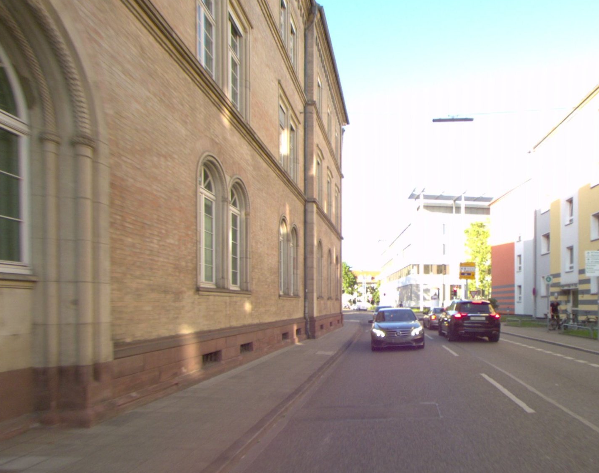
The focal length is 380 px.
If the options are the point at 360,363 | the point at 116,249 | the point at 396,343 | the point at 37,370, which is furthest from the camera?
the point at 396,343

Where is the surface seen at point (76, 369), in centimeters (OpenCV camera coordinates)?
(-251, 158, 498)

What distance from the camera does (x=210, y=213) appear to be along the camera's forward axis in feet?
30.3

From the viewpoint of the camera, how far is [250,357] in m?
10.0

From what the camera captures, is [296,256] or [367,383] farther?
[296,256]

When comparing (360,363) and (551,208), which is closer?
(360,363)

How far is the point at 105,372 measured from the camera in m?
5.35

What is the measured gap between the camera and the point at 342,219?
26055mm

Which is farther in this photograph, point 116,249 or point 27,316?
point 116,249

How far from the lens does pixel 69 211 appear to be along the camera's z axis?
5.28m

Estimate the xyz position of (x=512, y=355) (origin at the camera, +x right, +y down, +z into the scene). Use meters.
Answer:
(6.37, 3.47, 10.02)

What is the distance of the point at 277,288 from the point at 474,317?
24.0ft

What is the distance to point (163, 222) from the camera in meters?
7.05

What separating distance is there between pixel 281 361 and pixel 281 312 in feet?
8.70

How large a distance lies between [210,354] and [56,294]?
344 centimetres

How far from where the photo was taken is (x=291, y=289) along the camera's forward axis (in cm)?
1437

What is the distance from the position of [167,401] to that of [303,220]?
11.1 metres

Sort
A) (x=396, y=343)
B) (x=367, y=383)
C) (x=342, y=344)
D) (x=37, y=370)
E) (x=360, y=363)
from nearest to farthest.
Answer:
(x=37, y=370), (x=367, y=383), (x=360, y=363), (x=396, y=343), (x=342, y=344)

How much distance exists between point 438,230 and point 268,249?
6243 cm

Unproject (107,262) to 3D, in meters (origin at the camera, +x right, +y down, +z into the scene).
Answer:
(-2.40, 0.40, 5.80)

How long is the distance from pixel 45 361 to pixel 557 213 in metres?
24.5

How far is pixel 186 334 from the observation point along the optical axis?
742 centimetres

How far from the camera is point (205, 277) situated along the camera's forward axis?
30.1 ft
